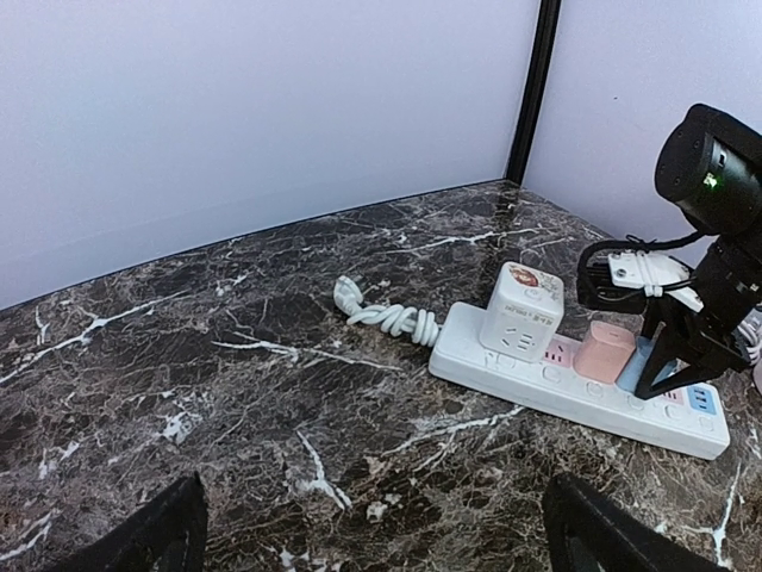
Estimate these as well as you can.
1. Were the pink plug near (605,354) dragged directly toward the gripper, would it drift left or right in this view?
Left.
2. Should the operator aim the camera further left or right to push the pale blue plug near (631,360) out of the frame sooner?
Left.
3. Should an alarm that triggers when the white cube adapter is right of the gripper in the camera view stay silent?
No.
4. If someone looks at this photo as it is, which side, left or right, should they search for the white power strip?
Right.
